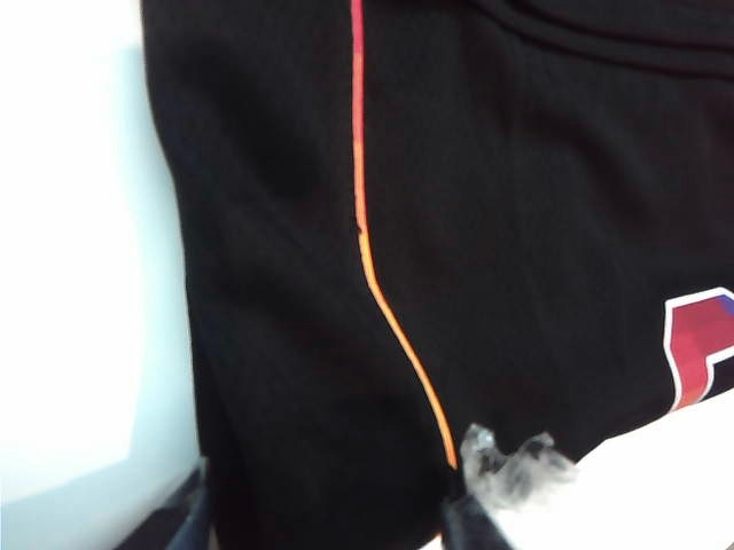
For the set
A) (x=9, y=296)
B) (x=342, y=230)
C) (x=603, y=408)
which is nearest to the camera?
(x=9, y=296)

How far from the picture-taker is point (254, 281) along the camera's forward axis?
111 millimetres

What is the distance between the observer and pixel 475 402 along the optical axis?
0.146 m

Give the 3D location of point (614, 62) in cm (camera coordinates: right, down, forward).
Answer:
(8.2, -7.4, 18.0)

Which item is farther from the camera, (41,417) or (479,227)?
(479,227)

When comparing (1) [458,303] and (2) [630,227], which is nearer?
(1) [458,303]

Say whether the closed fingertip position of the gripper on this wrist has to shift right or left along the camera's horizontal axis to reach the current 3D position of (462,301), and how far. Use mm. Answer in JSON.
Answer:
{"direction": "right", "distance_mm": 33}

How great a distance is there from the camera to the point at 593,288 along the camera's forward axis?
0.564 ft

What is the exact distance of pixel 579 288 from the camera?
0.554ft

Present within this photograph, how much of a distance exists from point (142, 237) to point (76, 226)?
0.012 meters

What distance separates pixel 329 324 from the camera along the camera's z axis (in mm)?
119

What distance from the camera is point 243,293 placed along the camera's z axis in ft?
0.366

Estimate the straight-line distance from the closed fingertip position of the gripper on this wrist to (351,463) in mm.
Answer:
27

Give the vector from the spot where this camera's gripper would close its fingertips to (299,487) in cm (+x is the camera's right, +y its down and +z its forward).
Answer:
(-0.8, 0.9, 2.1)

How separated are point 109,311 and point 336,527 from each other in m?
0.069

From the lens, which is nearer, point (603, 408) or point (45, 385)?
point (45, 385)

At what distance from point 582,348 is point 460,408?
4.9 centimetres

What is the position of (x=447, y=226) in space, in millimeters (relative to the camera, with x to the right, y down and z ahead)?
(20, -14, 144)

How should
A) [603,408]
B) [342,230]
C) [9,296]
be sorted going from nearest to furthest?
1. [9,296]
2. [342,230]
3. [603,408]

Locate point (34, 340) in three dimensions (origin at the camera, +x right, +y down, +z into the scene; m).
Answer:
(-0.064, 0.012, 0.098)

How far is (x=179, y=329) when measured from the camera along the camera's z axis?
11.2 centimetres

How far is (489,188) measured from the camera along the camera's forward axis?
0.152m

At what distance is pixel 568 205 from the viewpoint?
0.168 metres

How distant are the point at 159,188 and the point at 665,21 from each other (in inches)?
7.50

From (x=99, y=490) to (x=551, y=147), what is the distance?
151 millimetres

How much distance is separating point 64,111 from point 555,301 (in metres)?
0.137
